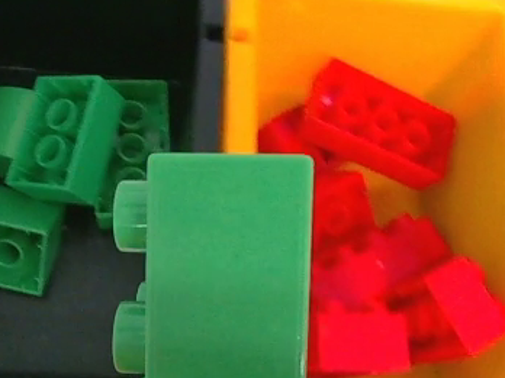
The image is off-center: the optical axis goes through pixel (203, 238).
Measured from the camera, what are the coordinates of the red legos along x right, y down, z forward? Please use m. Answer: (0.076, -0.051, 0.247)
